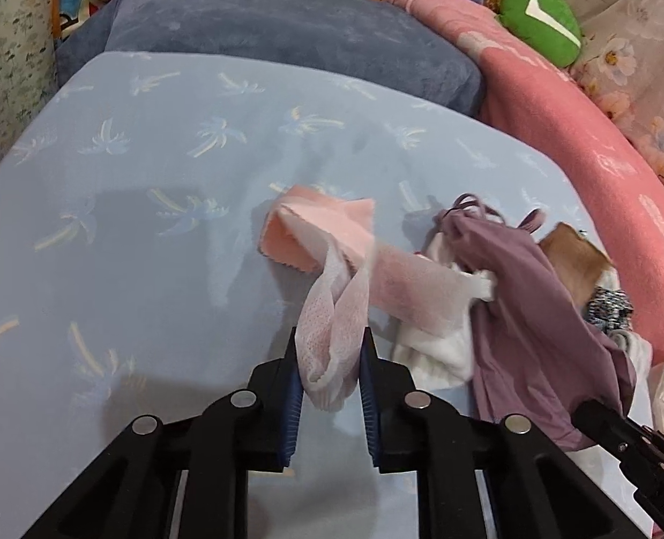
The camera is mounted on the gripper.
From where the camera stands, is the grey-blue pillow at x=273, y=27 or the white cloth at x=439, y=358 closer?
white cloth

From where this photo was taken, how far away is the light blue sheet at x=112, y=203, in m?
0.175

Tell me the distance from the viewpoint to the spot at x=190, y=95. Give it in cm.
24.5

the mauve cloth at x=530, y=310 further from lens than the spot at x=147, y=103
no

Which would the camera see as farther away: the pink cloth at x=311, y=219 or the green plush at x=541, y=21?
green plush

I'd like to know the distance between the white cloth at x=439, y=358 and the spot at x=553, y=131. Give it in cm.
54.5

